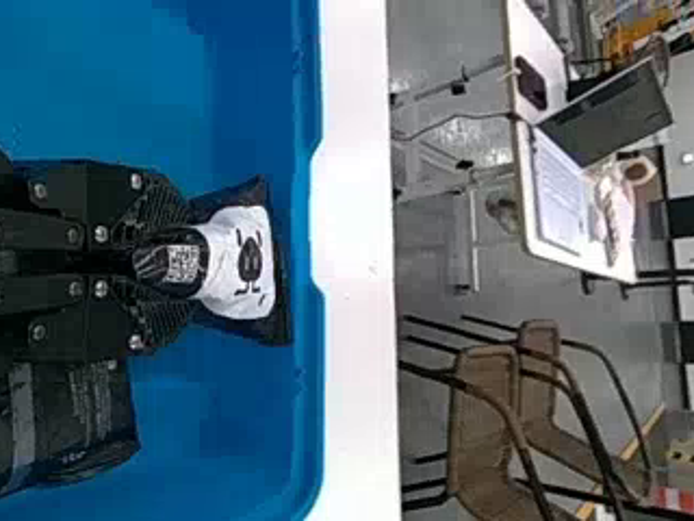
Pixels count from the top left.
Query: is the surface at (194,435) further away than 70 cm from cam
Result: Nope.
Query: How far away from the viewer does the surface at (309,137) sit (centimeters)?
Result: The depth is 27 cm.
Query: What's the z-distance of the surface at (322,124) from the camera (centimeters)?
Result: That's 27 cm.
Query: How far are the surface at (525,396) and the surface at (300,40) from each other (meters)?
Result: About 1.66 m, straight-line.
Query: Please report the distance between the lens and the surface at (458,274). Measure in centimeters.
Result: Around 220 cm.
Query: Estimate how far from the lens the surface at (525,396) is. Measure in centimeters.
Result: Depth: 167 cm.
